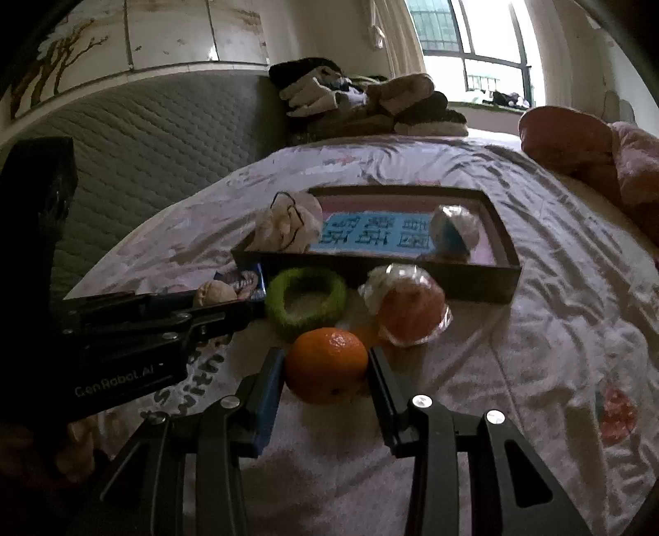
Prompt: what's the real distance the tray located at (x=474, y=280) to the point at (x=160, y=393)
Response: 28.4 cm

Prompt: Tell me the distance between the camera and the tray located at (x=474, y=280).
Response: 18.4 cm

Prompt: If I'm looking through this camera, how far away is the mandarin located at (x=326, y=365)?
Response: 10.0 cm

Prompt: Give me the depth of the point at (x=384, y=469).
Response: 11.0 cm

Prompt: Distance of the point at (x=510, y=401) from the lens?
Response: 11.7 cm

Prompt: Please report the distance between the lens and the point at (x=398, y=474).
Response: 10.6 cm

